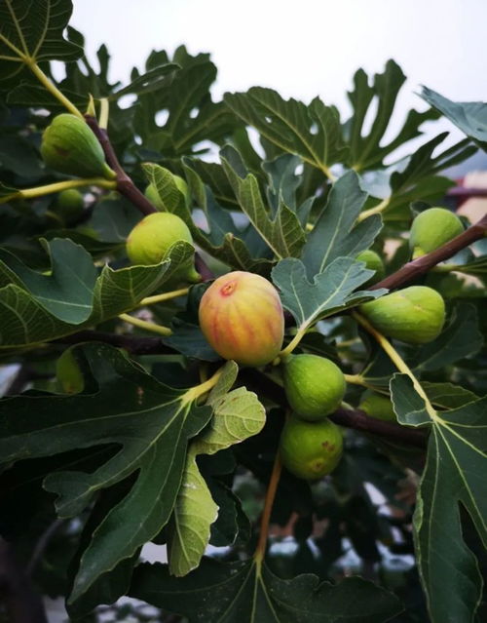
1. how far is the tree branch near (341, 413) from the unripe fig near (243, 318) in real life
Roughly 11.8 centimeters in a straight line.
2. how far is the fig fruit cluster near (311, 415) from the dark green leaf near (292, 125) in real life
Roughly 25.9 centimeters in a straight line.
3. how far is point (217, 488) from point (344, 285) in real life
Roughly 13.7 centimeters in a straight line.
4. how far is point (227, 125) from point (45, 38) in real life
Roughly 23.7 centimeters in a straight line.
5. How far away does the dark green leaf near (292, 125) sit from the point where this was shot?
I'd estimate 68.2 centimeters.
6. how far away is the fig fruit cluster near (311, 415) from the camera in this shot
Around 51.8 centimeters.
